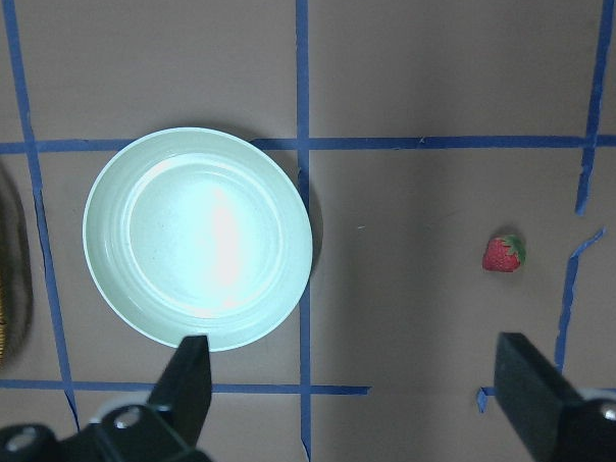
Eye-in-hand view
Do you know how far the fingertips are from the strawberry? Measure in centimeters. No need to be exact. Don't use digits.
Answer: twenty-seven centimetres
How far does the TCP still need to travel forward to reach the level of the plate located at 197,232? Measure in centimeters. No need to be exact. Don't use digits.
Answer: twenty-six centimetres
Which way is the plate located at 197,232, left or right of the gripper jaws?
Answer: left
